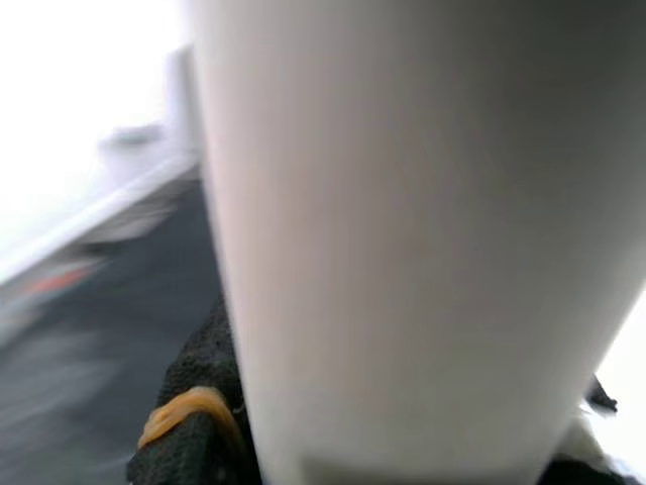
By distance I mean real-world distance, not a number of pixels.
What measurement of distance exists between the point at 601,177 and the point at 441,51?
21mm

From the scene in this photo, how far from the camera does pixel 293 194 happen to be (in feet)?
0.145

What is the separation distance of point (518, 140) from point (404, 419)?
1.56 inches

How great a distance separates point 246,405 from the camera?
2.36 inches

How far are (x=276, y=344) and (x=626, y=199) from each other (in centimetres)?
4.4

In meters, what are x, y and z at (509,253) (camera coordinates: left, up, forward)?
(-0.020, -0.002, 0.044)

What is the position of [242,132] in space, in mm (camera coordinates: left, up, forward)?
(9, 11, 44)

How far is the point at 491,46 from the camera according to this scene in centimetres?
3.6

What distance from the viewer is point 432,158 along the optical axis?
4.0 centimetres

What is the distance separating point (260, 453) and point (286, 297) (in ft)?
0.091

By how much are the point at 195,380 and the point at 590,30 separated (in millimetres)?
64

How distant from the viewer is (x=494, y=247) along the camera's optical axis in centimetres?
4.4

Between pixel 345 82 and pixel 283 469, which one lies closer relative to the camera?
pixel 345 82

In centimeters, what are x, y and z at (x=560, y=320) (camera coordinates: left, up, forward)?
(-2.9, -1.0, 5.0)

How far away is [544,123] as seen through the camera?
3.9 cm

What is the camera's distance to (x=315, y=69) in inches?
1.50

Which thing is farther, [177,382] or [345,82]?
[177,382]

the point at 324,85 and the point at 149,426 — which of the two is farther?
the point at 149,426

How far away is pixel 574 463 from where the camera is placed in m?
0.062

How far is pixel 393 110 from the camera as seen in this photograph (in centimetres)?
3.9
